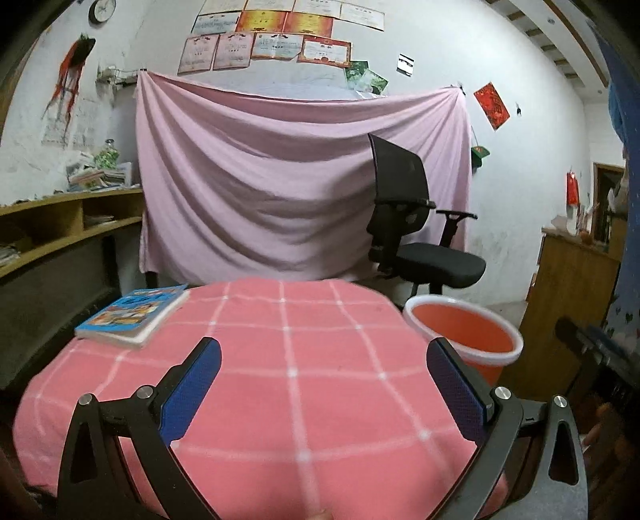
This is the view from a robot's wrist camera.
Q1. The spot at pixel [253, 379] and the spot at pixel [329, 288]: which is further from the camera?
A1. The spot at pixel [329, 288]

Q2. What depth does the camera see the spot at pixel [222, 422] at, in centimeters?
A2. ~17.0cm

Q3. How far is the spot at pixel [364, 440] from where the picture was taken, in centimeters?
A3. ~16.8cm

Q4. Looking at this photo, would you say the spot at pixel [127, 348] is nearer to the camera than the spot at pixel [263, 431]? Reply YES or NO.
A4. NO

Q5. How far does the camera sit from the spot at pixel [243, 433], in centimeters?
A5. ~16.4cm

